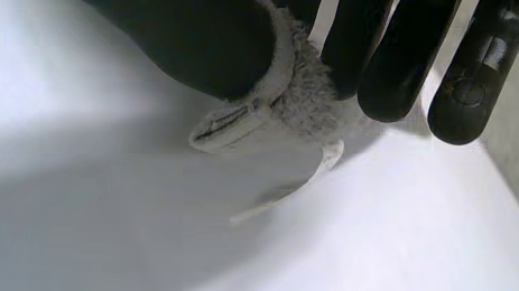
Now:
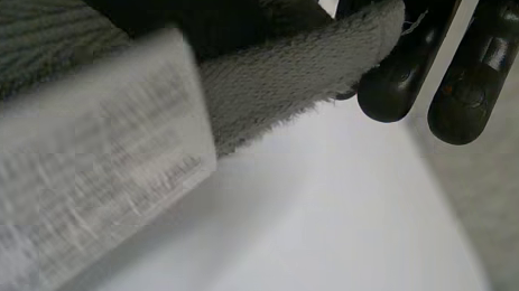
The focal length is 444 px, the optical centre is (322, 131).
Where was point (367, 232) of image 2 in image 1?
[483, 269]
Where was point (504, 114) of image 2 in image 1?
out of view
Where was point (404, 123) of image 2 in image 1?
[496, 170]
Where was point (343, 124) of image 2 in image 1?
[451, 176]
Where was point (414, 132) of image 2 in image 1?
[506, 178]
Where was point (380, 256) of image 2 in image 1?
out of view
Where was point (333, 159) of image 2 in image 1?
[449, 207]
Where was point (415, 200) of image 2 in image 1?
[516, 242]
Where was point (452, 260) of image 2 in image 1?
out of view
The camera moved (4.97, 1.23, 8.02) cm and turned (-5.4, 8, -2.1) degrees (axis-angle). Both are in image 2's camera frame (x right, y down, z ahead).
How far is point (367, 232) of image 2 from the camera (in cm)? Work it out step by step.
Match in image 1: (483, 269)
Lens distortion: small
Without the rotation = (483, 269) rotated by (5.4, -8, 2.1) degrees = (409, 224)
Disparity in x = 409 - 367 = 42 px
Pixels from centre = 409 - 322 = 87 px
Depth = (focal length * move right - pixels from centre * move ahead) / disparity = (444 * 4.97 - 87 * 8.02) / 42 = (2206.68 - 697.74) / 42 = 1508.94 / 42 = 35.9 cm
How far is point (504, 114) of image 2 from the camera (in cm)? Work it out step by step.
Match in image 1: out of view, so can't triangulate
Depth by eye: about 52.9 cm
